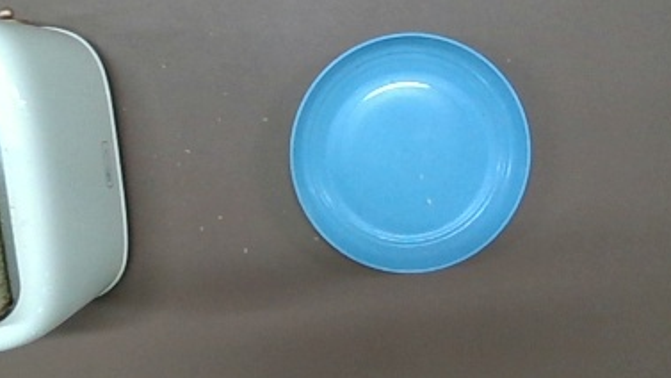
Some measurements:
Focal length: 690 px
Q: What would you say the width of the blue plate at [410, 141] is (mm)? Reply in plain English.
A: To fit around the blue plate at [410, 141], the fingers should spread 197 mm.
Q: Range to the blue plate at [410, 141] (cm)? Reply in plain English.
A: The blue plate at [410, 141] has a depth from the camera of 58.3 cm.
